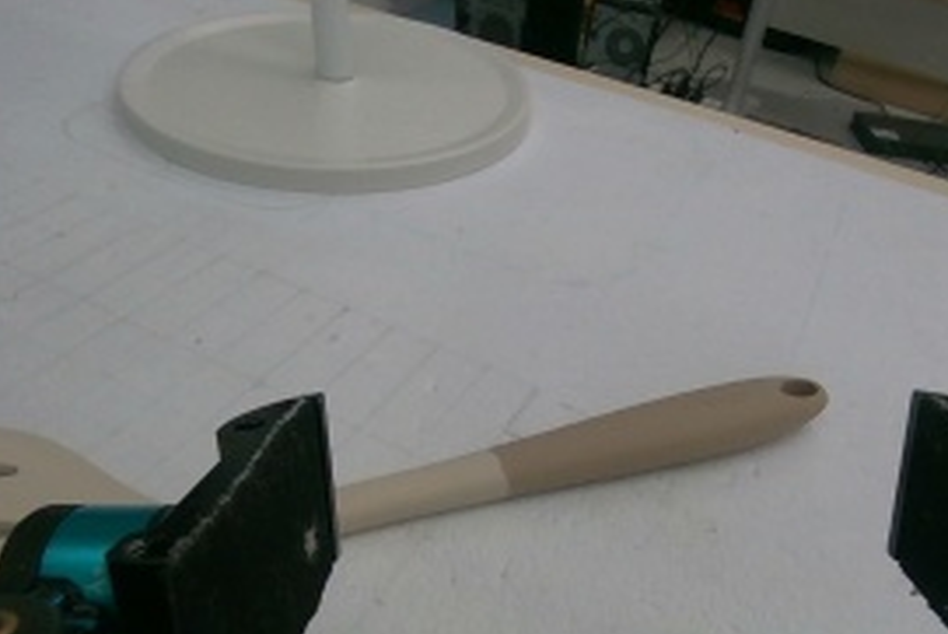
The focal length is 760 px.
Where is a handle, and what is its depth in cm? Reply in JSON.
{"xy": [697, 425], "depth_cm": 23.2}
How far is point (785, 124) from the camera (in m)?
2.138
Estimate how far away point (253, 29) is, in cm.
43.9
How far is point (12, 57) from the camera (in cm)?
40.0
